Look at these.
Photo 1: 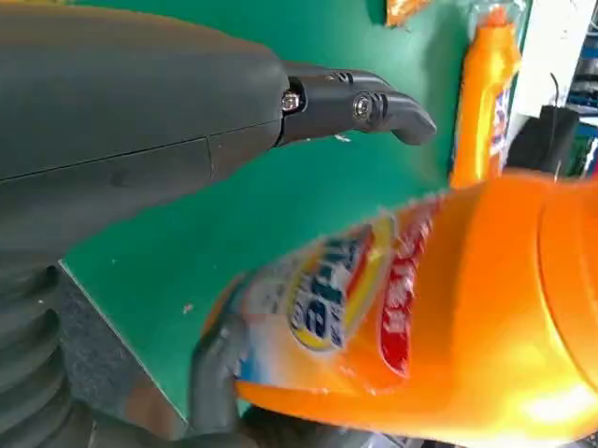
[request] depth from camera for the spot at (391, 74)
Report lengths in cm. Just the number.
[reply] 40.2
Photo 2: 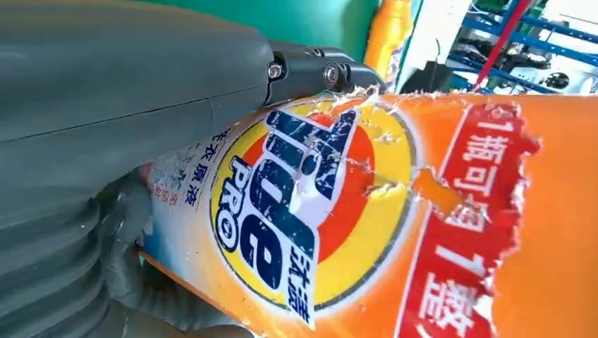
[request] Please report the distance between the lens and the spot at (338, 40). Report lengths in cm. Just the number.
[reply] 45.8
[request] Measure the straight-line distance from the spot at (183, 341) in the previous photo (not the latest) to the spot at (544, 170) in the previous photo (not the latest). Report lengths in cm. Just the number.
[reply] 79.8
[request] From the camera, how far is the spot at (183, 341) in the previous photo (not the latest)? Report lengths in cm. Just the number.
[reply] 33.6
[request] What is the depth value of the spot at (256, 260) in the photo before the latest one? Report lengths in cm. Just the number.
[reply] 36.3
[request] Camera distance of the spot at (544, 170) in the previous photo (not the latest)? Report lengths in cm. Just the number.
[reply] 80.4
